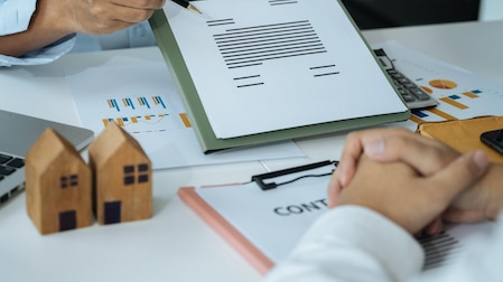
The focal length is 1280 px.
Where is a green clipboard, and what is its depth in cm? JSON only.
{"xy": [266, 135], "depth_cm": 139.3}
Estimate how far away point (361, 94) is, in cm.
145.7
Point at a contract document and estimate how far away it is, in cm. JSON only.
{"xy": [267, 52], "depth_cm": 147.2}
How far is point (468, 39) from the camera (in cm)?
174.0
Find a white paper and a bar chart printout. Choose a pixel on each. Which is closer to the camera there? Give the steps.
White paper: at (304, 209), depth ≈ 125.3 cm
Bar chart printout: at (155, 116), depth ≈ 146.2 cm
Comparison: 125.3 < 146.2
Closer: white paper
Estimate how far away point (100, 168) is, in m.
1.219
